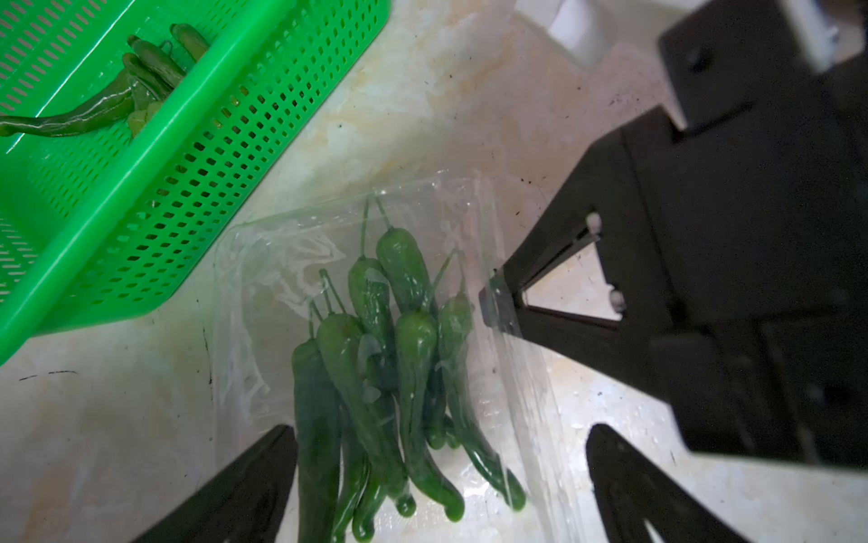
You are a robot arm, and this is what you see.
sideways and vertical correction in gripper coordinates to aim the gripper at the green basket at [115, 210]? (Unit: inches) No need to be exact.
The sideways and vertical offset from the gripper's axis to the green basket at [115, 210] is 5 in to the left and 2 in up.
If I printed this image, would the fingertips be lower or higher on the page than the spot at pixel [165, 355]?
In the image, the fingertips appear lower than the spot at pixel [165, 355].
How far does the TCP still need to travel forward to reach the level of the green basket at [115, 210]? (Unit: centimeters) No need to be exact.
Roughly 6 cm.
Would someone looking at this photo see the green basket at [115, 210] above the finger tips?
Yes.
